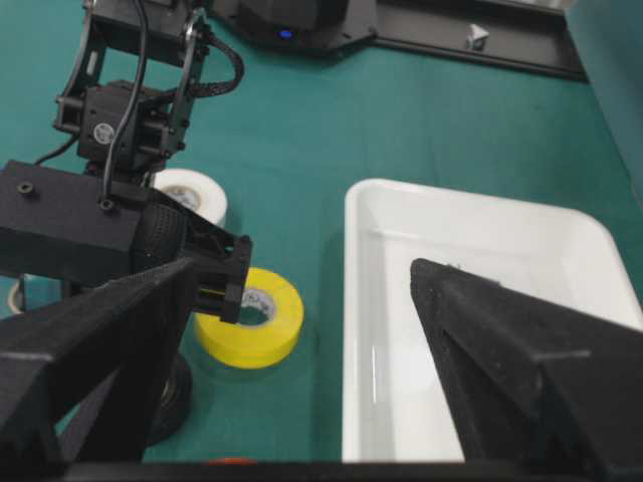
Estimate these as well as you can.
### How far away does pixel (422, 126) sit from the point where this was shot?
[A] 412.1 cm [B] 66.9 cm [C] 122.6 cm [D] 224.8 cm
B

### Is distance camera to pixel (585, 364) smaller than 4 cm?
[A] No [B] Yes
A

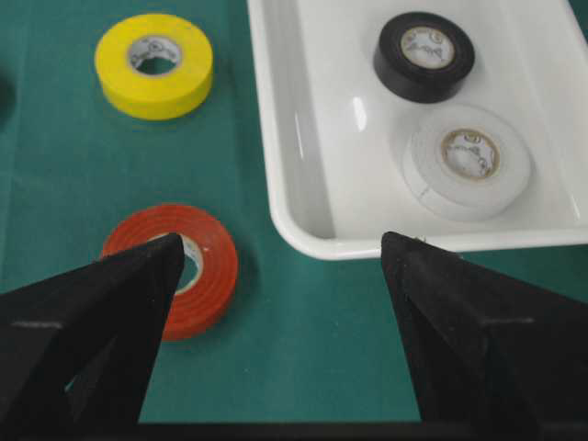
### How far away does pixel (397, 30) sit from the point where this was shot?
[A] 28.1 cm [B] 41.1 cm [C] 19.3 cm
B

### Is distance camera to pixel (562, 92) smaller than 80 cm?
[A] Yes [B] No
A

